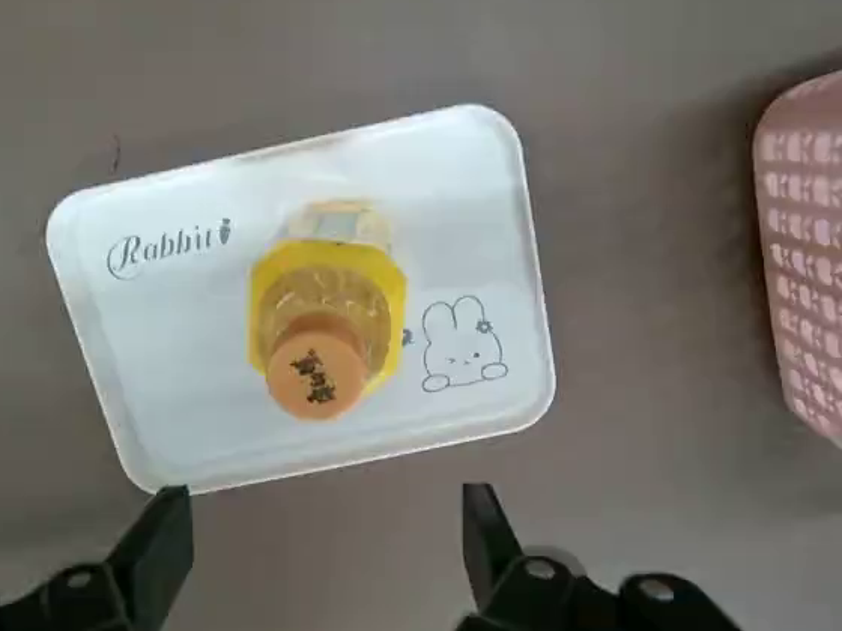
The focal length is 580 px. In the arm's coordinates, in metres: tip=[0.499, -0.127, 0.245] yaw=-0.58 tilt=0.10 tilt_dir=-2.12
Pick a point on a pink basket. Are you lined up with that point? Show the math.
Pink basket: pixel (800, 129)
Where the gripper would land: (349, 299)
Error right in the image ≈ 0.246 m
Error up in the image ≈ 0.105 m
Image right, in the arm's axes = (cos(yaw), sin(yaw)) = (cos(-0.58), sin(-0.58)) = (0.836, -0.548)
Image up, in the arm's axes = (-sin(yaw), cos(yaw)) = (0.548, 0.836)
Move = error right * image right + error up * image up = 0.246 * (0.836, -0.548) + 0.105 * (0.548, 0.836) = (0.263, -0.047) m
Target = tip + move = (0.499, -0.127) + (0.263, -0.047) = (0.762, -0.174) m
Distance to move = sqrt(0.263^2 + (-0.047)^2) = 0.267 m
Lined up (within 0.02 m)? 0.267 >= 0.02, so no
